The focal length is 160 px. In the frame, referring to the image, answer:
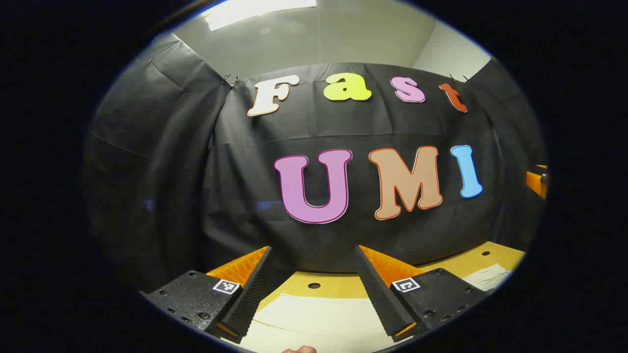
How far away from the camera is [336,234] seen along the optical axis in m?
0.576

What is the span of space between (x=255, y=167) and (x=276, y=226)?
293 mm

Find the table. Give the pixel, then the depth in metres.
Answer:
(343, 287), 0.487 metres

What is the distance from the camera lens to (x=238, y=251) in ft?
2.074

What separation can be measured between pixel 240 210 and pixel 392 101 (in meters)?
0.884

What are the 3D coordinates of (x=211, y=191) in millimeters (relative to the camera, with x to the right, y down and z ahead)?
(-500, 69, 649)

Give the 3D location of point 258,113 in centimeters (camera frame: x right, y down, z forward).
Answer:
(-27.1, -36.2, 66.9)

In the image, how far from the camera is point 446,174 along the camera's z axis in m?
0.502

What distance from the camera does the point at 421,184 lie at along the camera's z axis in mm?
522

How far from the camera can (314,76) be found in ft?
2.161

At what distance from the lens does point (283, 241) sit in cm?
61.0

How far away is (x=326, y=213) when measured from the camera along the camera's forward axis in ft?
1.883

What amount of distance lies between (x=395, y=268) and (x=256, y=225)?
645 millimetres

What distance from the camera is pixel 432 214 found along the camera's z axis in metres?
0.507

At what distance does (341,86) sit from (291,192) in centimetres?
60.7

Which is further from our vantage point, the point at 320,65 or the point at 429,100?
the point at 320,65
